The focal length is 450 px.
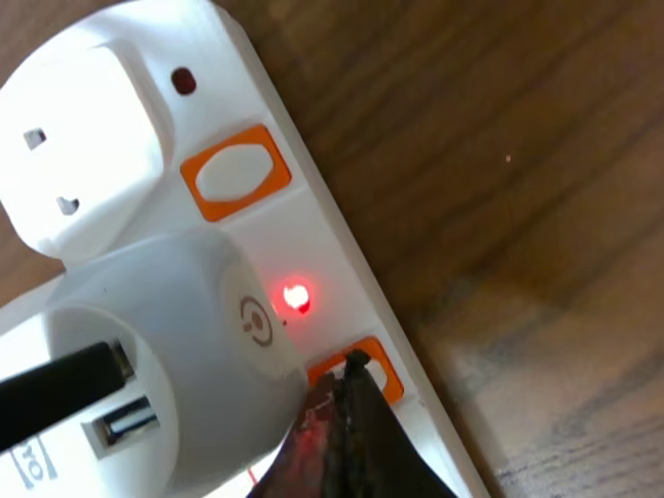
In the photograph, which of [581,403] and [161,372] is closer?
[161,372]

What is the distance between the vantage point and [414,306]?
119 mm

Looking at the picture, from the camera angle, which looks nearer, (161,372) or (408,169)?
(161,372)

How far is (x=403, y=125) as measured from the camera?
11.5cm

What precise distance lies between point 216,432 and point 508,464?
0.08 m

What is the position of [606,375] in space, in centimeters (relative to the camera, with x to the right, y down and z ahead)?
(6.7, 3.1, 11.0)

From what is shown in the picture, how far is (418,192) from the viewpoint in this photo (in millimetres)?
116

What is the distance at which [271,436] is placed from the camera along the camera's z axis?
0.08 m

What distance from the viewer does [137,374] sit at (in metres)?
0.07

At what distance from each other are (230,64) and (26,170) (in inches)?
2.23

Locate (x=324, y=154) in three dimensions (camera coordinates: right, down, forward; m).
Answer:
(-0.002, -0.025, 0.120)

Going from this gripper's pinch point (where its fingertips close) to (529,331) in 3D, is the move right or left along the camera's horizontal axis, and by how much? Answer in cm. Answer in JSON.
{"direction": "right", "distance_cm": 5.1}

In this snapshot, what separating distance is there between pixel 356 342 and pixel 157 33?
8.5 centimetres

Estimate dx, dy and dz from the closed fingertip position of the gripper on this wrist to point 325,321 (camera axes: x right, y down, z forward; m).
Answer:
(0.000, -0.018, 0.008)

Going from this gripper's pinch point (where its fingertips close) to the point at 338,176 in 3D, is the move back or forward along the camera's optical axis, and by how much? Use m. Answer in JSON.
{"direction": "forward", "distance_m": 0.025}

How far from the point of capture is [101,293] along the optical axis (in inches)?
2.91

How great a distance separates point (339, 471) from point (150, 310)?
0.125ft

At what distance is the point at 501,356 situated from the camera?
115mm

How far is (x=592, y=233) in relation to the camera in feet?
0.35

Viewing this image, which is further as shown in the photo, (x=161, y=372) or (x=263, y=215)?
(x=263, y=215)

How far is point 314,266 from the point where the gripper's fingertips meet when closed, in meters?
0.03

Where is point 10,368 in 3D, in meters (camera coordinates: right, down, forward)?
(-0.058, 0.021, 0.079)

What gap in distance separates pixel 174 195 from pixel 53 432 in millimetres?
53

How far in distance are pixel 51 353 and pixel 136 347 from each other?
17 millimetres

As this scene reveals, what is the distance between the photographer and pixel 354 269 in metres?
0.10
